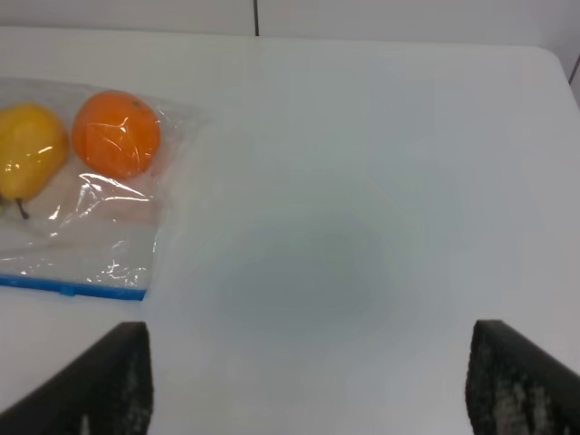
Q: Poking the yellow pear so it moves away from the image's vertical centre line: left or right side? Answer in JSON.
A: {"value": "right"}
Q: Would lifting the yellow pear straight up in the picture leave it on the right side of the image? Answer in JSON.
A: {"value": "no"}
